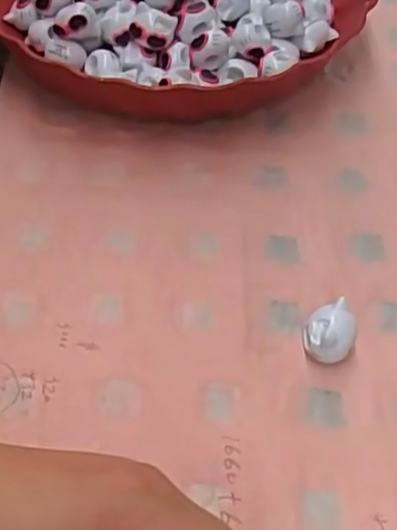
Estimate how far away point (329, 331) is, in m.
0.281
